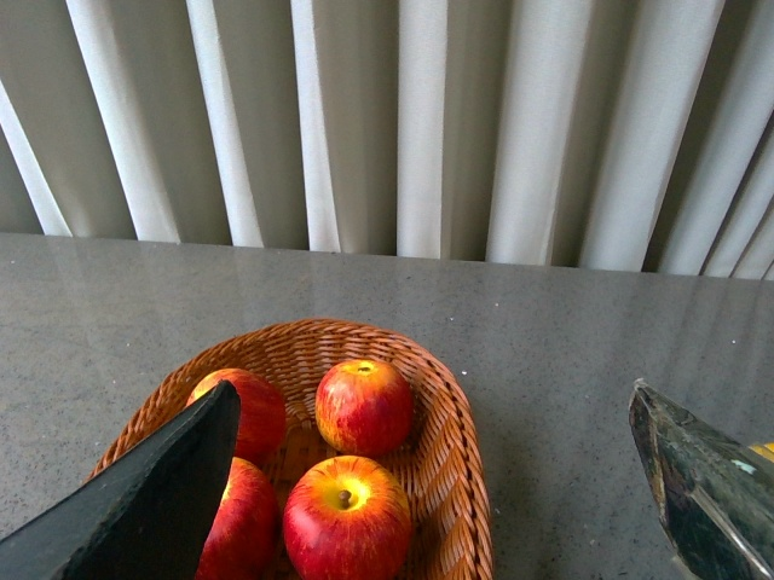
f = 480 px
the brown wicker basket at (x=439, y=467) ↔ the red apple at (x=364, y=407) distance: 6.6 cm
